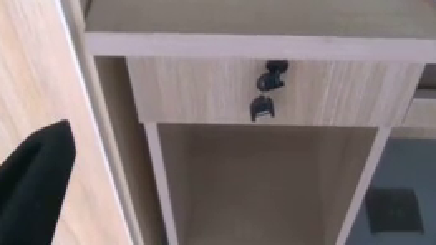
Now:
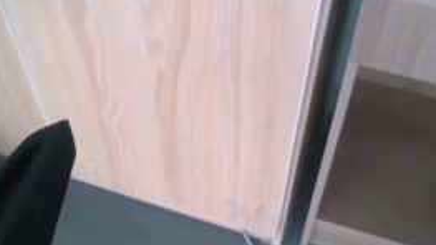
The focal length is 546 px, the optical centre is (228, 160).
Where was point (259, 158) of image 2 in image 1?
[93, 228]
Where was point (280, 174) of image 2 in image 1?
[122, 238]
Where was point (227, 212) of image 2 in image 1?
out of view
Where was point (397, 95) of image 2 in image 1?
hidden
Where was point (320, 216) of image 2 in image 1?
out of view
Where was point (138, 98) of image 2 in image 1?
out of view
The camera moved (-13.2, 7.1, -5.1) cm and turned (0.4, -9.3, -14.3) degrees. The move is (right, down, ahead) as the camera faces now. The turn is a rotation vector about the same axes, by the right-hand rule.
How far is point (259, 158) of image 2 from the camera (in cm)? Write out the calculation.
In image 1: (93, 228)
Lens distortion: small
With the camera's turn undone = (93, 228) rotated by (-0.4, 9.3, 14.3) degrees = (171, 206)
Parallax in x = 171 - 259 = -88 px
Pixels from centre = 171 - 228 = -57 px
Depth = (focal length · move right - pixels from centre · move ahead) / parallax = (546 · (-13.2) - (-57) · (-5.1)) / (-88) = (-7207.2 - 290.7) / (-88) = -7497.9 / (-88) = 85.2 cm
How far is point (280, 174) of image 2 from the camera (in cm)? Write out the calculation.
In image 1: (122, 238)
Lens distortion: small
With the camera's turn undone = (122, 238) rotated by (-0.4, 9.3, 14.3) degrees = (195, 223)
Parallax in x = 195 - 280 = -85 px
Pixels from centre = 195 - 228 = -33 px
Depth = (focal length · move right - pixels from centre · move ahead) / parallax = (546 · (-13.2) - (-33) · (-5.1)) / (-85) = (-7207.2 - 168.3) / (-85) = -7375.5 / (-85) = 86.8 cm
